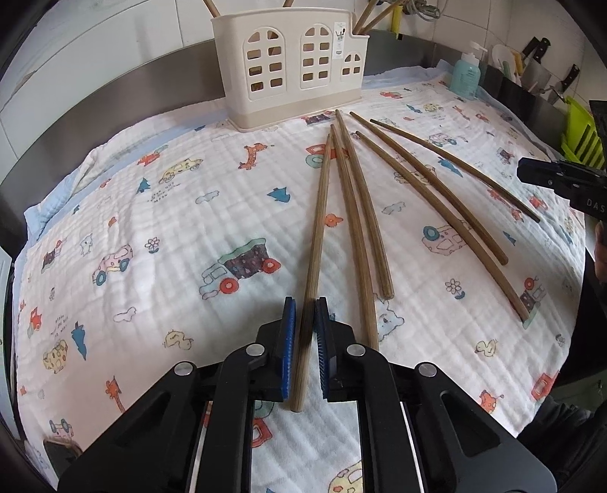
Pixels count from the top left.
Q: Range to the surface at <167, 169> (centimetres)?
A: The depth is 20.6 centimetres.
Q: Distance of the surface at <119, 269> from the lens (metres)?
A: Around 0.140 metres.
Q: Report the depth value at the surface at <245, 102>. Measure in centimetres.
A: Estimated at 21.2 centimetres.
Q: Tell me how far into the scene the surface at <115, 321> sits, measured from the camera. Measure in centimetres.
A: 11.7 centimetres from the camera.
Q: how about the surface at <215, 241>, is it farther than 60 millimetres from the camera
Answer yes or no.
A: Yes
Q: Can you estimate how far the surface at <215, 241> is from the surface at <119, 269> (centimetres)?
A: Best guess: 8.8 centimetres.
